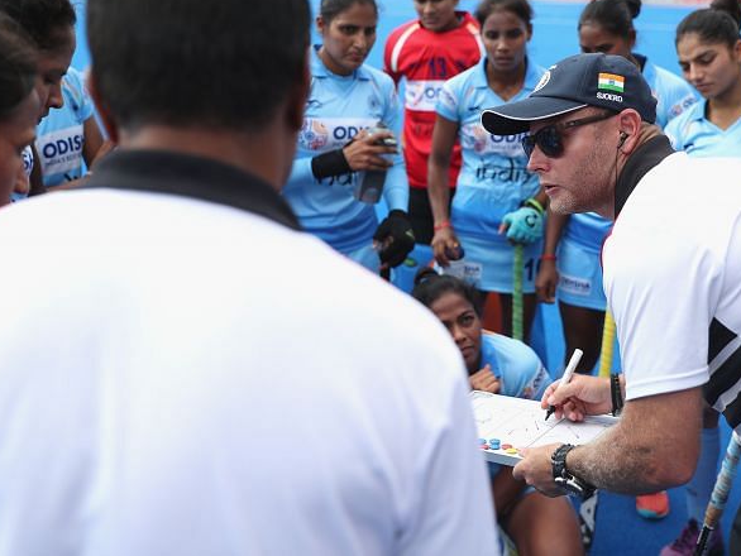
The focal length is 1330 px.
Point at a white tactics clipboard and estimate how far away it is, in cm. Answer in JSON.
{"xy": [526, 426], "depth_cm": 202.9}
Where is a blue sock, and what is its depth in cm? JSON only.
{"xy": [704, 474], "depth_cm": 263.6}
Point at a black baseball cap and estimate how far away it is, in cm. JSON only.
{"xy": [577, 92], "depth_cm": 191.0}
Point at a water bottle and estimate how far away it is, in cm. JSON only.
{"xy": [372, 177], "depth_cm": 300.4}
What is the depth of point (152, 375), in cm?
126.4
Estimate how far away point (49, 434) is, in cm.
126.8
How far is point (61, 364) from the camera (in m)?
1.267
